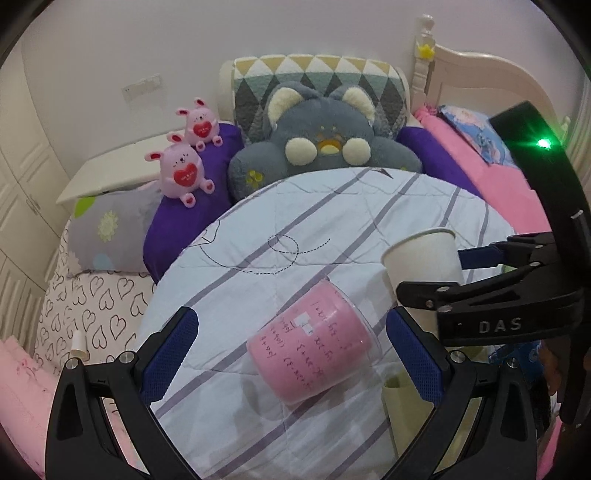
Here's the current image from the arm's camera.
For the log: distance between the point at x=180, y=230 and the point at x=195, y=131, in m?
About 0.337 m.
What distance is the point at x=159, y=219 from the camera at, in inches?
About 17.4 in.
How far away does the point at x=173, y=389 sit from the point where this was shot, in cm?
About 14.0 cm.
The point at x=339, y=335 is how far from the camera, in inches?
About 4.7 in.
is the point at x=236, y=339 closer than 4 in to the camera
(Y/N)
N.
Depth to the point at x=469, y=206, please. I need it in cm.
About 25.3 cm.
